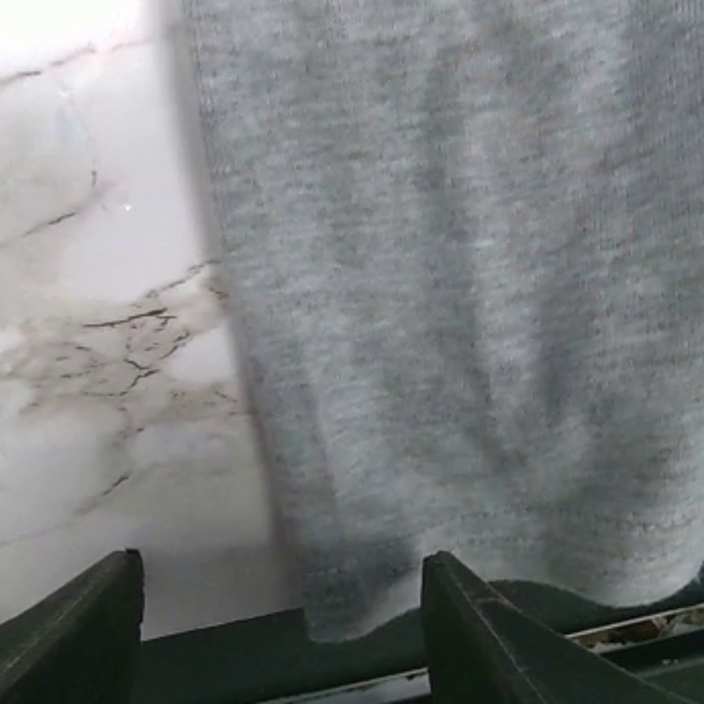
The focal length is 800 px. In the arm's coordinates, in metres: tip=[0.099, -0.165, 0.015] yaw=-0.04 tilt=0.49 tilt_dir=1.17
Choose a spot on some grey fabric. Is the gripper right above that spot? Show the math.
Grey fabric: pixel (549, 223)
Going straight down, the gripper lands at: (273, 551)
Offset right in the picture ~ 0.049 m
Offset up in the picture ~ 0.061 m
Picture right, in the arm's axes = (cos(yaw), sin(yaw)) = (cos(-0.04), sin(-0.04)) = (0.999, -0.040)
Picture up, in the arm's axes = (-sin(yaw), cos(yaw)) = (0.040, 0.999)
Move = offset right * picture right + offset up * picture up = 0.049 * (0.999, -0.040) + 0.061 * (0.040, 0.999) = (0.051, 0.059) m
Target = tip + move = (0.099, -0.165) + (0.051, 0.059) = (0.150, -0.106) m
Distance to move = sqrt(0.051**2 + 0.059**2) = 0.078 m
Lined up (within 0.02 m)? 0.078 >= 0.02, so no
